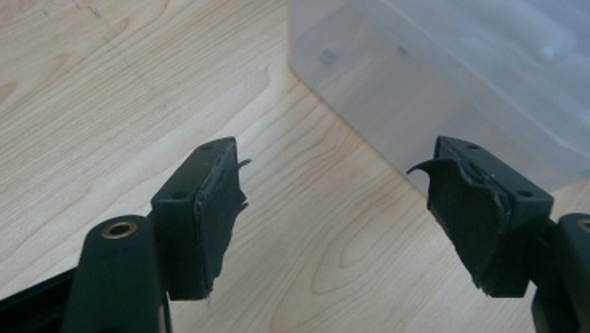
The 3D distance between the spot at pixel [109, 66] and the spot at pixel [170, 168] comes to 8.9 centimetres.
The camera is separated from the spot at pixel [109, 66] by 23.7 centimetres.
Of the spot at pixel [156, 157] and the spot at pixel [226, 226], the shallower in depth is the spot at pixel [226, 226].
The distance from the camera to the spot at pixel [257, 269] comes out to 19.0 centimetres.
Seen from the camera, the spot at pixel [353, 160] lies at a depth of 21.4 centimetres.
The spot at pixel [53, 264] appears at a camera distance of 19.0 centimetres.
